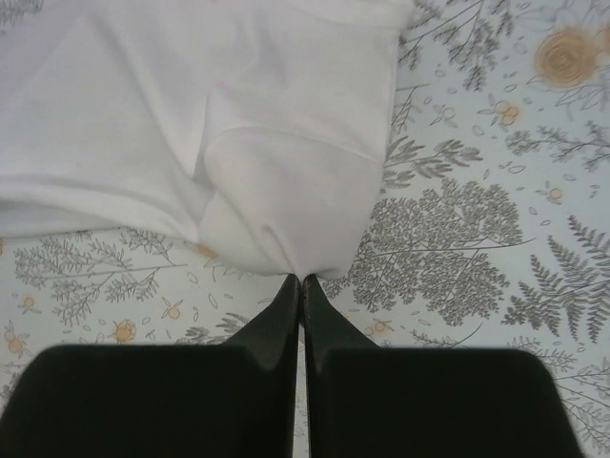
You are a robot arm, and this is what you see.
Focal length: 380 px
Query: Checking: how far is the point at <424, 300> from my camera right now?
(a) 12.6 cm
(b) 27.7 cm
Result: b
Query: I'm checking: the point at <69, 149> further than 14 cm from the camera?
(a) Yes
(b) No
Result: a
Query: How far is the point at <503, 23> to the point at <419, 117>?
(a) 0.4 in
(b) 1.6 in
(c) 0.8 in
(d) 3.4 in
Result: d
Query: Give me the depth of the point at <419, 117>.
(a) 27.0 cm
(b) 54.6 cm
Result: a
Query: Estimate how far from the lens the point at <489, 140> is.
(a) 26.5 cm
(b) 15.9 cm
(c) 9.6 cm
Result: a
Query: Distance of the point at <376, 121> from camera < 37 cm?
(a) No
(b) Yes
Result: b
